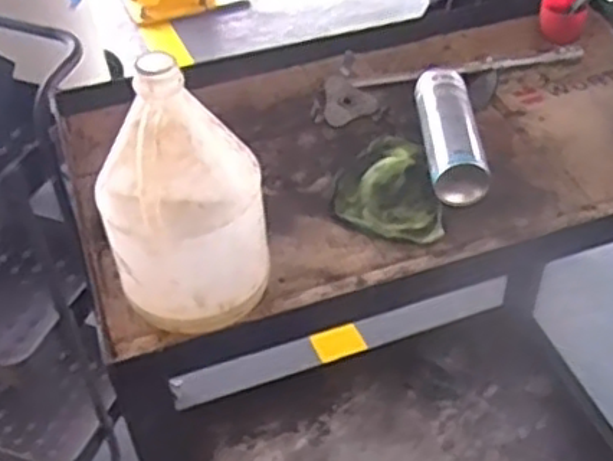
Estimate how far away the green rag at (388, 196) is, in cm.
97.3
